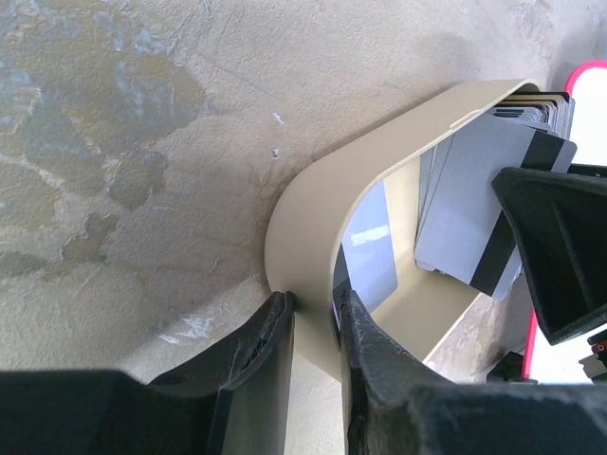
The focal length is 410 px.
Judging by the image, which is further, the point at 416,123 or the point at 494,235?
the point at 494,235

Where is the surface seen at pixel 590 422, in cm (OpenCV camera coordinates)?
(2.2, 1.5, 2.9)

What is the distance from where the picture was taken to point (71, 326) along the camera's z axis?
0.411ft

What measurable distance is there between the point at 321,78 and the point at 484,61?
143mm

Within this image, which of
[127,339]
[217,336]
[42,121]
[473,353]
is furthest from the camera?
[473,353]

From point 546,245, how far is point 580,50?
320 millimetres

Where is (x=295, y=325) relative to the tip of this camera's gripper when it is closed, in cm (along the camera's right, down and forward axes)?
(-0.8, 1.0, 0.3)

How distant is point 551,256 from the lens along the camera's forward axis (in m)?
0.158

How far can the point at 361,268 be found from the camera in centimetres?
19.9

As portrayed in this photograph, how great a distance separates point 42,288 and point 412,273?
17.4cm

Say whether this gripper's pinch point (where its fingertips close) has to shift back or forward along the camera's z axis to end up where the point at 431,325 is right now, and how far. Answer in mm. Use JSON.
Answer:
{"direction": "forward", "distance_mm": 52}

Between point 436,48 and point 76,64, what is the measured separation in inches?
6.90

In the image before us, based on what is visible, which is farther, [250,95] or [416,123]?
[416,123]

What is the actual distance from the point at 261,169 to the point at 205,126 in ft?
0.089

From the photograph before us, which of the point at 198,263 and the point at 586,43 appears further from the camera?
the point at 586,43

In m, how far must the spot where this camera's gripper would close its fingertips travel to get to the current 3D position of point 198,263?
0.044

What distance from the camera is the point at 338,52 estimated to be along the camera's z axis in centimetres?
17.0

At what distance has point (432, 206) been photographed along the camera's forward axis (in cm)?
21.6

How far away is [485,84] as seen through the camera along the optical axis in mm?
200

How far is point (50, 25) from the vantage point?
0.107m

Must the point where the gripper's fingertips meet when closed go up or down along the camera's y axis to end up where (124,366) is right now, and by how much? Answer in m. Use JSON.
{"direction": "down", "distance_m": 0.019}

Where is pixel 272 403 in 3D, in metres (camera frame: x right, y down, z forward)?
(-0.007, 0.038, 0.089)

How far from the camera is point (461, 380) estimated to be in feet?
1.105

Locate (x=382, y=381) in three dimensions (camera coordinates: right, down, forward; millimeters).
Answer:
(14, 27, 69)

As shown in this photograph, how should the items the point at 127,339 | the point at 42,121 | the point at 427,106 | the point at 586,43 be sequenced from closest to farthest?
the point at 42,121
the point at 127,339
the point at 427,106
the point at 586,43

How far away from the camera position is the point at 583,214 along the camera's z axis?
0.469 feet
